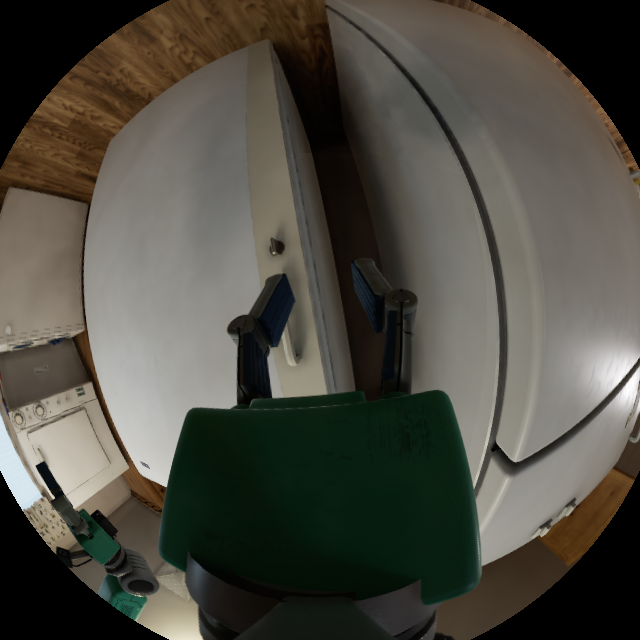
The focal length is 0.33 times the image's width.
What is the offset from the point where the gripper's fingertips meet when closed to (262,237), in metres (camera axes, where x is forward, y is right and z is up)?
(0.165, -0.086, 0.104)

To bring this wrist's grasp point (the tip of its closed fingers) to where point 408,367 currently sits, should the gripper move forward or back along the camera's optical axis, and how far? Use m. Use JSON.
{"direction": "back", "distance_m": 0.056}

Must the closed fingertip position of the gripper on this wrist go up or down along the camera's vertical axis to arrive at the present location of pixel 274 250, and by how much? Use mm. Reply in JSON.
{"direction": "up", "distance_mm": 75}

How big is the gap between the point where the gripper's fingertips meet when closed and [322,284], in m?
0.28

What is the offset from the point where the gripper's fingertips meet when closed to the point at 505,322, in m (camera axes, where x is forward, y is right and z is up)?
(0.038, 0.194, -0.020)

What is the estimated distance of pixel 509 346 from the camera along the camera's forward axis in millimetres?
152

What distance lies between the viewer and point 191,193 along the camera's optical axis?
0.30 metres

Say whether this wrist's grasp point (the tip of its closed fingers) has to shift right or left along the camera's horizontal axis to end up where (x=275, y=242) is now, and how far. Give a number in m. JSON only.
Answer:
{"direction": "left", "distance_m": 0.062}

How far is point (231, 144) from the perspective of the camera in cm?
28.5

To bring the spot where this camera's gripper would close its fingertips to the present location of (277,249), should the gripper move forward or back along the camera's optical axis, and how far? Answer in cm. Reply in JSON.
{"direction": "forward", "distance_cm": 15.4}

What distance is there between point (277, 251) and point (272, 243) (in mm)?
14

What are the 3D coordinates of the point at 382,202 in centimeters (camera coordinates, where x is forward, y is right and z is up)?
(57.8, 19.6, 36.8)

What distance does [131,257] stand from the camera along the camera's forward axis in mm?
345

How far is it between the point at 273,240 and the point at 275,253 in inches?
0.73

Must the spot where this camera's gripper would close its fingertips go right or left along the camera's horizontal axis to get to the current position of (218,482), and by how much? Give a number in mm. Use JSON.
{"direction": "left", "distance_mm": 23}

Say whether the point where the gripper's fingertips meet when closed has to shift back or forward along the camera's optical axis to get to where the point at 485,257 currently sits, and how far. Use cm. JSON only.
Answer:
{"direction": "forward", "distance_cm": 4.7}

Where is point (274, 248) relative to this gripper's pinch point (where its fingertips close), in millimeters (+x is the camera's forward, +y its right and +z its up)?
(145, -62, 78)

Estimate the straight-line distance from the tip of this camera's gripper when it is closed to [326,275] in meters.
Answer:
0.39

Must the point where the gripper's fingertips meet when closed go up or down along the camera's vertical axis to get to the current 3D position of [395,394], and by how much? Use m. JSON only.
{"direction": "down", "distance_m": 0.039}
